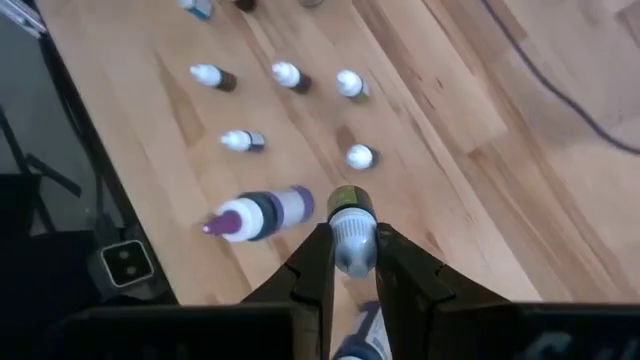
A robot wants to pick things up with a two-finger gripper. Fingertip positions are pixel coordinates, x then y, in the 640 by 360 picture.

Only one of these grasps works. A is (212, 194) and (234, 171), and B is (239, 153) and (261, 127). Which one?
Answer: B

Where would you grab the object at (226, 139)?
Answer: [[238, 128], [264, 155]]

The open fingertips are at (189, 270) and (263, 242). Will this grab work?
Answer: No

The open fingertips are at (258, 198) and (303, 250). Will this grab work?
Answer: No

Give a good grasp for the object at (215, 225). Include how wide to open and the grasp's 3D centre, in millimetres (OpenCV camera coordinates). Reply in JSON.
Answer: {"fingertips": [[242, 178], [249, 258]], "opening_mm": 53, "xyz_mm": [-52, 25, 215]}

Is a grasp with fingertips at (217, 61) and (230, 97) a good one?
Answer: Yes

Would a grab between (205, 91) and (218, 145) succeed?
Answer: No

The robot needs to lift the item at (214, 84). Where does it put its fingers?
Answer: [[215, 100], [228, 59]]

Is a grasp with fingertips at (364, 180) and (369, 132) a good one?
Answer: Yes

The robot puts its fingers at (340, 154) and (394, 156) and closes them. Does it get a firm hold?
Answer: Yes

